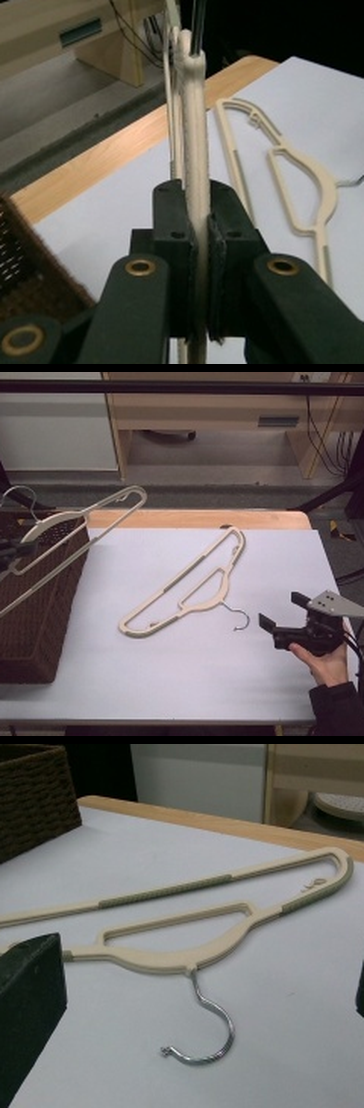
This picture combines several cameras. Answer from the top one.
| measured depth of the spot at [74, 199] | 48.6 cm |
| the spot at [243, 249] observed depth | 8.0 cm |
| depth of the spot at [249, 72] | 74.5 cm |
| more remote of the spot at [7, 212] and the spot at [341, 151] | the spot at [341, 151] |
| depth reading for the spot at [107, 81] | 193.3 cm |
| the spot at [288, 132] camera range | 57.6 cm |
